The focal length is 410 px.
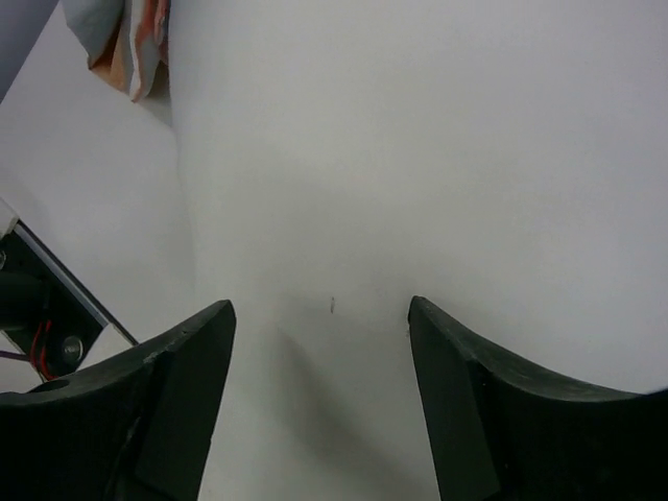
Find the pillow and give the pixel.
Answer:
(418,156)

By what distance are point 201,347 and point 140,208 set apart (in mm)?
379

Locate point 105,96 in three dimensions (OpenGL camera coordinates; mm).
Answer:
(-271, 185, -481)

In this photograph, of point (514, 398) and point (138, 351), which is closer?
point (514, 398)

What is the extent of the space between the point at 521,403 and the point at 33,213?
595mm

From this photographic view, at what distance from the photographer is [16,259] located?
472 mm

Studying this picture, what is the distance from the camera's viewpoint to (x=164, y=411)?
0.289 feet

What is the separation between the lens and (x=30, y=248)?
1.546 ft

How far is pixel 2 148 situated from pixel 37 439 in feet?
2.13

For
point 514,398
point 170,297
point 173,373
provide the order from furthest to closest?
1. point 170,297
2. point 173,373
3. point 514,398

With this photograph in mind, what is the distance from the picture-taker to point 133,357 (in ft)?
0.30

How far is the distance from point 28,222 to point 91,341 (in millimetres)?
190

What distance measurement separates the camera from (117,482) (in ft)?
0.23

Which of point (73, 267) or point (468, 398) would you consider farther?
point (73, 267)

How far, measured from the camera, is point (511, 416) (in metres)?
0.06

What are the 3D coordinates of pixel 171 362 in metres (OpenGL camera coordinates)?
(-0.037, -0.024, -0.092)

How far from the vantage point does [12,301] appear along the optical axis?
416mm

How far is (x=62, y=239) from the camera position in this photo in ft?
1.56
